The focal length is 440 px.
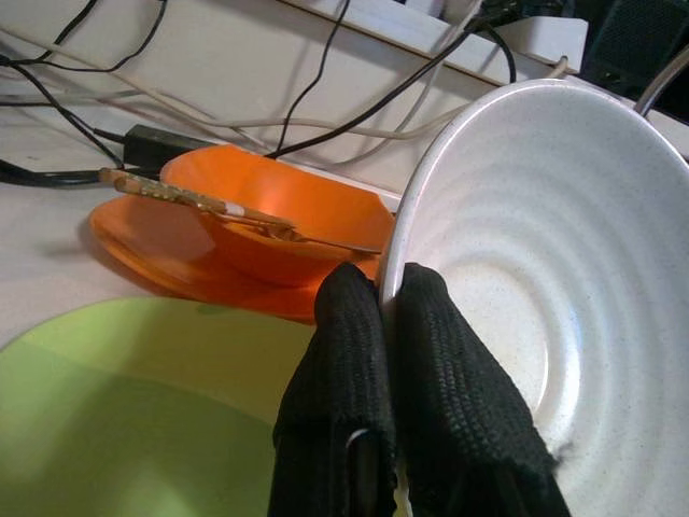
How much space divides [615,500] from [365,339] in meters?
0.141

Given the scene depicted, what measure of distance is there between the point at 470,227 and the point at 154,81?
473mm

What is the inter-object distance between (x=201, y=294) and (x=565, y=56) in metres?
0.460

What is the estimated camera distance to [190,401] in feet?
0.686

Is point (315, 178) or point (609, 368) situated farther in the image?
point (315, 178)

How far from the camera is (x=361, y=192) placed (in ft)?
1.384

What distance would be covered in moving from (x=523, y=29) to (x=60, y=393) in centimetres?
53.6

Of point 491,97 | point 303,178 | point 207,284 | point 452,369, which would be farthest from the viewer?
point 303,178

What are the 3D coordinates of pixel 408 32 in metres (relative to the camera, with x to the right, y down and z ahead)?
(0.066, -0.248, 0.471)

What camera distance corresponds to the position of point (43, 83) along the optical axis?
0.468 meters

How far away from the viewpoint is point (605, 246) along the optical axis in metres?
0.173

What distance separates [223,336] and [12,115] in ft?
1.305

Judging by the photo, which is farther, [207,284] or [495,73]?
[495,73]

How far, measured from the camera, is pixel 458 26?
18.67 inches

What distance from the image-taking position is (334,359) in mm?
64

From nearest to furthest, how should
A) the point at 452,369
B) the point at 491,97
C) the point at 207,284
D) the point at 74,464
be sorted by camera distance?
the point at 452,369, the point at 491,97, the point at 74,464, the point at 207,284

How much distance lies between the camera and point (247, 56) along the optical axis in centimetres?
49.3

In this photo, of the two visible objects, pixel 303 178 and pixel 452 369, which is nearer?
pixel 452 369

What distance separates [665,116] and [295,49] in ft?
1.525

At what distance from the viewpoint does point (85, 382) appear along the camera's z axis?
197 millimetres

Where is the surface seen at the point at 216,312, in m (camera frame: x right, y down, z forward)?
(-0.078, 0.031, 0.258)

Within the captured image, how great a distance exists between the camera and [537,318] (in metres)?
0.173

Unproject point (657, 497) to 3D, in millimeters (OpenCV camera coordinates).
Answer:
(105, 80, 148)
